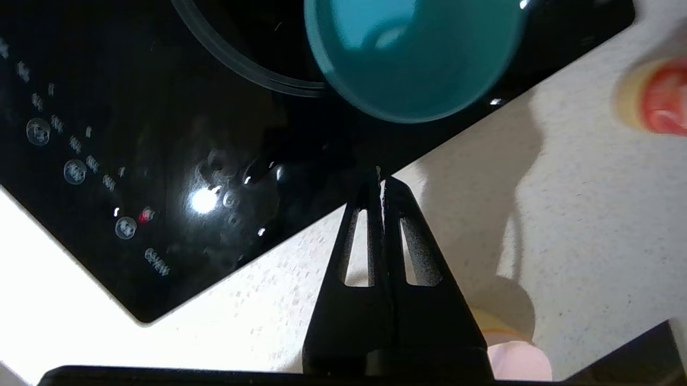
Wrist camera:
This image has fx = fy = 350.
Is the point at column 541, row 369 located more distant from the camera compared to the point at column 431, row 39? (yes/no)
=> yes
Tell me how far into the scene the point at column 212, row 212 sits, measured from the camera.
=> 9.8 inches, roughly.
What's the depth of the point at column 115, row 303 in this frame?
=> I'd say 10.3 inches.
